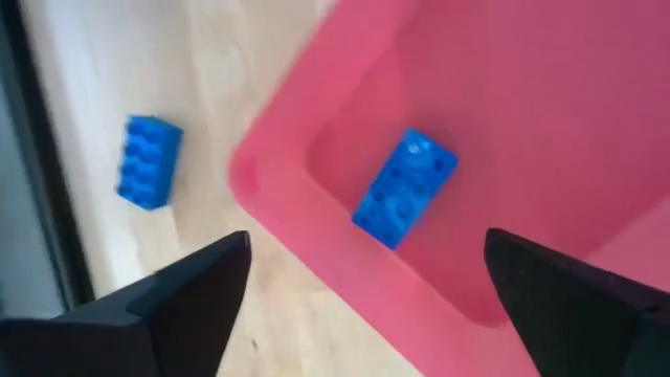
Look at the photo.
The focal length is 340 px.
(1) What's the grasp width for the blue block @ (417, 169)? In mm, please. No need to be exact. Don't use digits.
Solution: thirty-one millimetres
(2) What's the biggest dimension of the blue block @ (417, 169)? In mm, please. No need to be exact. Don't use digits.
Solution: sixty-two millimetres
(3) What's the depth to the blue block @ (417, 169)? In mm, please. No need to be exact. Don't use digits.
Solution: one hundred eighty-five millimetres
